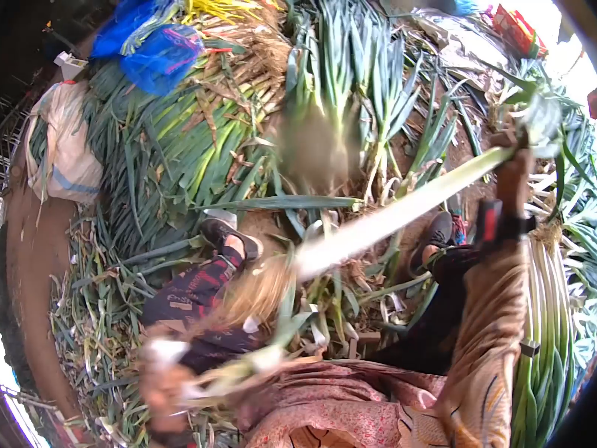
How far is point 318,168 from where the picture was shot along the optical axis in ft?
2.500

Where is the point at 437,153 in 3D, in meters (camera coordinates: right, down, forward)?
(0.504, -0.245, 0.683)

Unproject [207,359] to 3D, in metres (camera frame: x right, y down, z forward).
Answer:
(-0.161, 0.251, 0.344)

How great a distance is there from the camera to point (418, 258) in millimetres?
633

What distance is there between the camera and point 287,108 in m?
0.752

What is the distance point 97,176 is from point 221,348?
3.936 feet

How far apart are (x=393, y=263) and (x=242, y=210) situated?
0.551m

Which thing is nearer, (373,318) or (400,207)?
(400,207)

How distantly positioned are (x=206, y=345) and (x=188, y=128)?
702mm

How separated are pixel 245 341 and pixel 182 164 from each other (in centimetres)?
62.7

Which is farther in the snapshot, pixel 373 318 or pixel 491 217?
pixel 373 318

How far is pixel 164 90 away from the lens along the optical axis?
0.624 metres

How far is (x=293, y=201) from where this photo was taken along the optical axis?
759 millimetres

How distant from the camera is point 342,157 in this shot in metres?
0.739

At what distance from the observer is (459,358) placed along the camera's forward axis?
20.1 cm

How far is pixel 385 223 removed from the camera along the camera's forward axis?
25.2 centimetres

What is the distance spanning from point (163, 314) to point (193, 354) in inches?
3.85

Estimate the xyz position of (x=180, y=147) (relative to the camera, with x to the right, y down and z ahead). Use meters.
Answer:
(-0.415, -0.272, 0.707)

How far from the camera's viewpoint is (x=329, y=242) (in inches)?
9.95

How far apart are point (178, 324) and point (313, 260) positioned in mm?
289

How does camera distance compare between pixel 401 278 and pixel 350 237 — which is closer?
pixel 350 237
